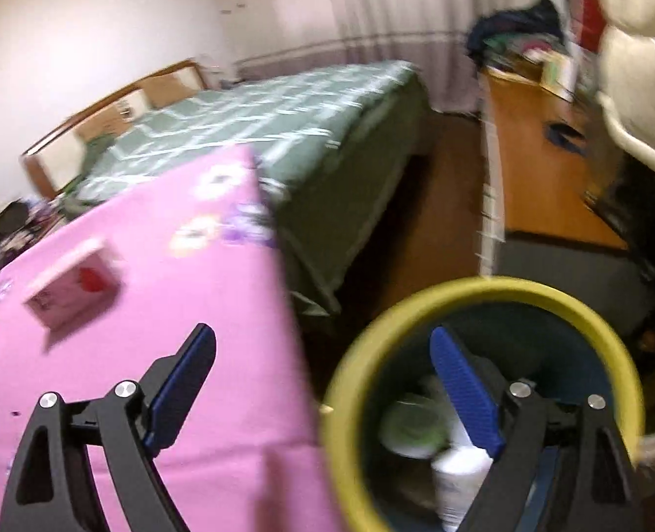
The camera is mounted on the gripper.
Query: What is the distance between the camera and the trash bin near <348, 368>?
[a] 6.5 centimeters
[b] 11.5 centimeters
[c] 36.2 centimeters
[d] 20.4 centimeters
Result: [d]
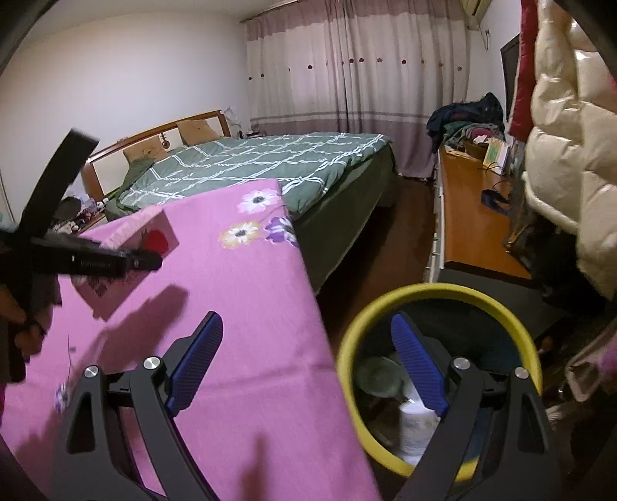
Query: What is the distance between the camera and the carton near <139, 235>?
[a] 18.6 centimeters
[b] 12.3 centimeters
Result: [a]
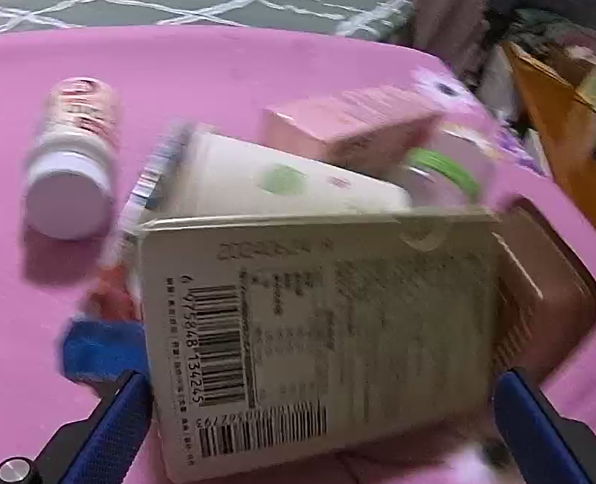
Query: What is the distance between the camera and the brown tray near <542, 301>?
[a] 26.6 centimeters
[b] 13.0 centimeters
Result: [b]
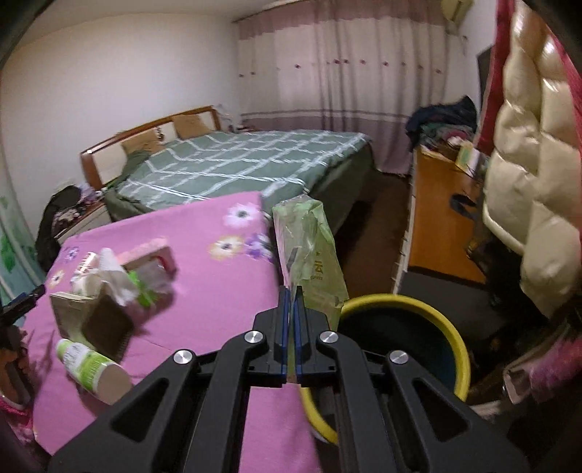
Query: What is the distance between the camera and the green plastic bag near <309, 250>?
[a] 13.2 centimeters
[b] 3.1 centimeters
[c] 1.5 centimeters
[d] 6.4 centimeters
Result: [a]
